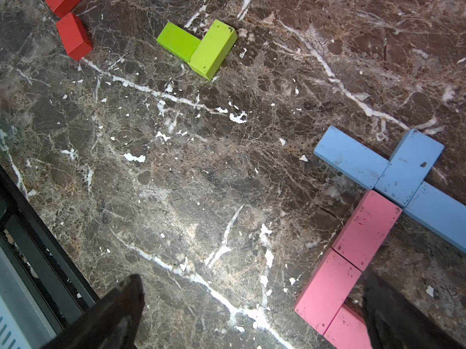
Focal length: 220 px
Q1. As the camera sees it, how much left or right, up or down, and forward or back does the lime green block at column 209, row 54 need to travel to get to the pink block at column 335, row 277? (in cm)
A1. right by 12.0, down by 20.8, back by 6.3

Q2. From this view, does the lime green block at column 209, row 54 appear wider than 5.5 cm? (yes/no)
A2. no

